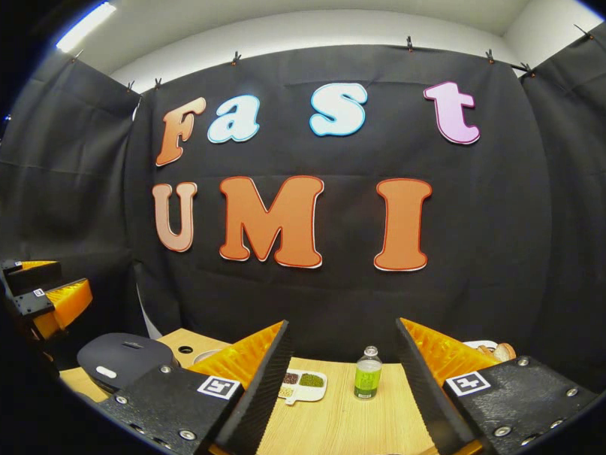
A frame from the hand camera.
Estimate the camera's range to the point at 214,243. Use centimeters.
81.8 centimeters
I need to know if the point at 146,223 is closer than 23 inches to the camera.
No
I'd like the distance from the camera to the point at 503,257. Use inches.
22.8 inches
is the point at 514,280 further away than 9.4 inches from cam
Yes
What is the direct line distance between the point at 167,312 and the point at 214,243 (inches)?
19.1 inches
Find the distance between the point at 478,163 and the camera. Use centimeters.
62.0 centimeters
